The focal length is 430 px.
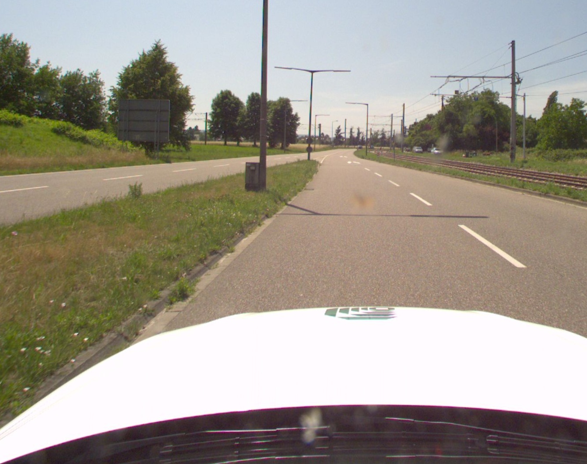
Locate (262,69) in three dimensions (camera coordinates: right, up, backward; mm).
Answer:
(-946, 5024, -13085)

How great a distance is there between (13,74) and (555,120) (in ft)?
224

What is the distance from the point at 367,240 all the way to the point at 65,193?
34.3 feet

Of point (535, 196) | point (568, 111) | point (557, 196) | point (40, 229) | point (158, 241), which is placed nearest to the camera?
point (158, 241)

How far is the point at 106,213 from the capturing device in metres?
8.86

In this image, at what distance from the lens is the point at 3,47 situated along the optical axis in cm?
5369

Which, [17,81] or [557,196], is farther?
[17,81]

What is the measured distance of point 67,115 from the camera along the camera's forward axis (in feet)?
196

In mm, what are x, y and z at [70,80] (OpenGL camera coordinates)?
(-29959, 20606, -60608)

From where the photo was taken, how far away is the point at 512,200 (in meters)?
11.7

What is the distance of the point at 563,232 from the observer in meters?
7.05

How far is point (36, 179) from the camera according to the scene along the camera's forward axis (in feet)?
57.8

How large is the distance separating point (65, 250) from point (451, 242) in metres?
5.27

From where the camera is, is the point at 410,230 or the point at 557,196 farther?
the point at 557,196

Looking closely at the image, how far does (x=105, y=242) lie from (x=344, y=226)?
3.93m

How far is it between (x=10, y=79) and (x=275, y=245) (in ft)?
217

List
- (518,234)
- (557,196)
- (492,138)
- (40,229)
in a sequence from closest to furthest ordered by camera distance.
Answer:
(518,234)
(40,229)
(557,196)
(492,138)

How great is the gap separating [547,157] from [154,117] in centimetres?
4377

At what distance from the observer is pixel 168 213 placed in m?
8.41

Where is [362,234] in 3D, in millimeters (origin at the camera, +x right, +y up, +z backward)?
(1216, -44, -7405)

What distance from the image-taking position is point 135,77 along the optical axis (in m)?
35.5

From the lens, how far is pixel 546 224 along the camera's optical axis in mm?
7823

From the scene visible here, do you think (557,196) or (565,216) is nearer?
(565,216)
